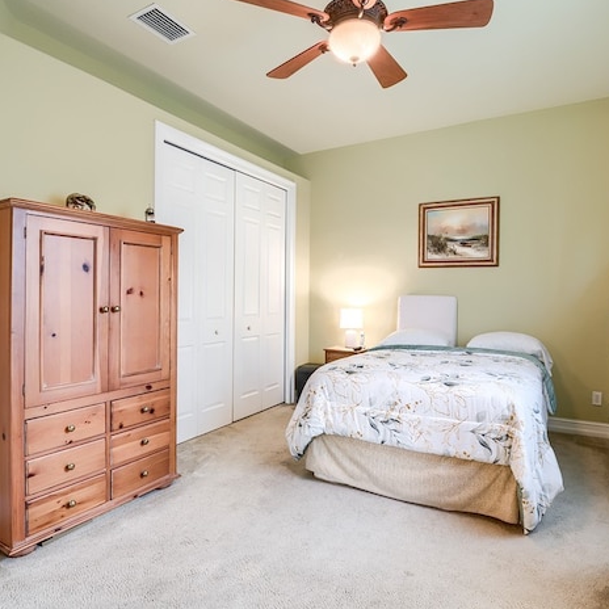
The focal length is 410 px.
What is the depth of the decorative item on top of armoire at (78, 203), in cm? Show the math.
Endpoints: (65, 200), (96, 206)
True size ≈ 17.7 cm
Size in the image = √((96 - 65)² + (206 - 200)²) = 32 px
Distance = focal length · true size / size in the image = 410 · 17.7 / 32 = 226.8 cm
